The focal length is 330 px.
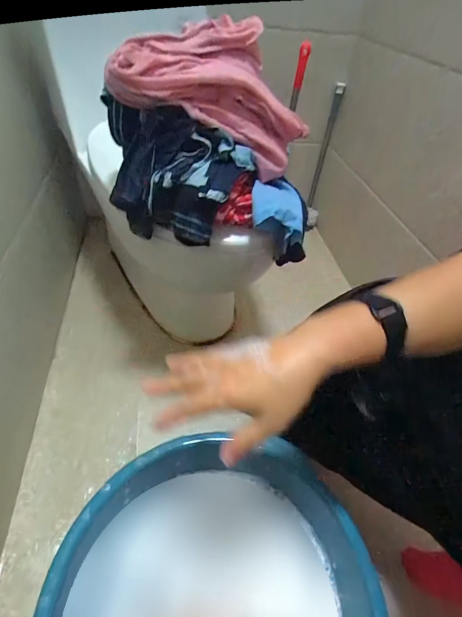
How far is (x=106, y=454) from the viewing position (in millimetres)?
649

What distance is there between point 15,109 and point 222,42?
602 millimetres

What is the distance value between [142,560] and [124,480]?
127 millimetres

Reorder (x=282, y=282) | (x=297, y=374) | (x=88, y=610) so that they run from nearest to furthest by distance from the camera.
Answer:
(x=297, y=374) → (x=88, y=610) → (x=282, y=282)

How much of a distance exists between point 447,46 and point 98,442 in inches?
38.03

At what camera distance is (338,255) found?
1331 mm

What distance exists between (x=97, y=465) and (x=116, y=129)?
588mm

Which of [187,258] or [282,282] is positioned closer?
[187,258]

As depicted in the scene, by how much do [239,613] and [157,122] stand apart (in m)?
0.658

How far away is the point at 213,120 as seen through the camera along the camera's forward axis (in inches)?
17.60

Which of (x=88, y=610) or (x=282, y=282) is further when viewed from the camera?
(x=282, y=282)

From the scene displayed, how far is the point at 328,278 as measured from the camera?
1038 mm

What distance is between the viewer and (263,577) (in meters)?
0.443

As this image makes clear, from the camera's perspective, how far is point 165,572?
44.6cm

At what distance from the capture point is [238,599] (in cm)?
42.8

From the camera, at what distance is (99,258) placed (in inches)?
38.36

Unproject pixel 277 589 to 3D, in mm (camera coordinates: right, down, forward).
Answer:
(62, 372, 434)

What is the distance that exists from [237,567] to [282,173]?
58.3 centimetres

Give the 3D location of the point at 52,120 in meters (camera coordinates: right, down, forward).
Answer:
(-0.425, -0.447, 0.779)

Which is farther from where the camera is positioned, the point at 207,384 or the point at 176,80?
the point at 176,80

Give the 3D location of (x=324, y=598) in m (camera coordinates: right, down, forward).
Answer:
(0.120, 0.372, 0.421)

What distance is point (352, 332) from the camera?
0.937ft

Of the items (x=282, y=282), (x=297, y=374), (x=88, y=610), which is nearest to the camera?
(x=297, y=374)
